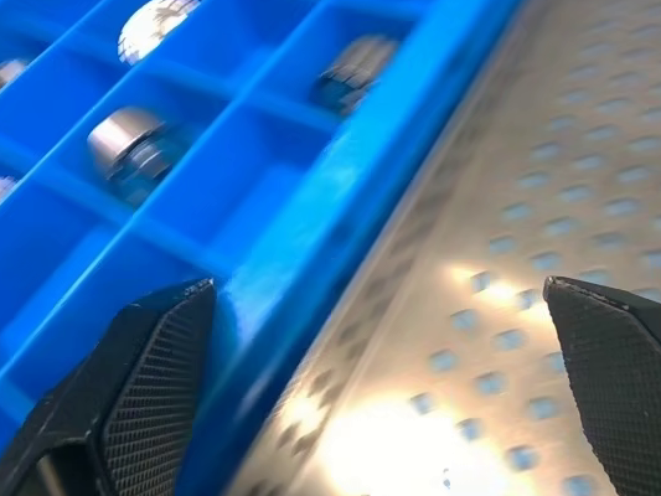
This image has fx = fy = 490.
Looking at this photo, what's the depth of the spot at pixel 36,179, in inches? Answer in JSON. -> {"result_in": 6.6}
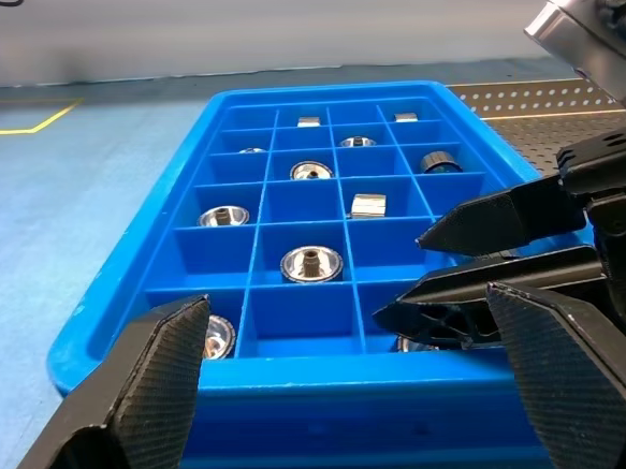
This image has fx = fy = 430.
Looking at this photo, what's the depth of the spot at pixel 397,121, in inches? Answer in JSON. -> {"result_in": 15.9}
